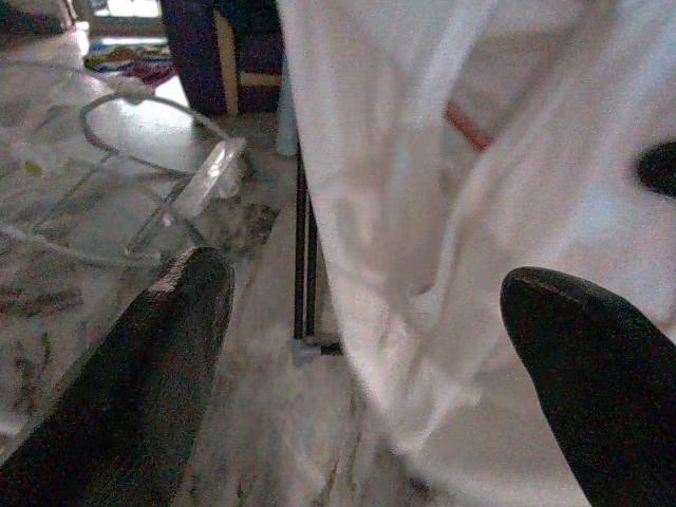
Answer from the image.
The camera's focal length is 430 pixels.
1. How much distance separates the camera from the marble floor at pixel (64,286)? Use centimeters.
Maybe 92.5 cm.
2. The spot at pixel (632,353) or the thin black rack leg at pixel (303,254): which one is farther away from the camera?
The thin black rack leg at pixel (303,254) is the farther one.
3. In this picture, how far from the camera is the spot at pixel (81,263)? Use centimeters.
The depth is 97.2 cm.
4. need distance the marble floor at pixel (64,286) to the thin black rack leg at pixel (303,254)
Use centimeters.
My estimate is 56.2 cm.
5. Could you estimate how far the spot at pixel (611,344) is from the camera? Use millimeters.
It's roughly 67 mm from the lens.
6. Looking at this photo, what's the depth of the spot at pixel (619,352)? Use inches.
Looks like 2.6 in.
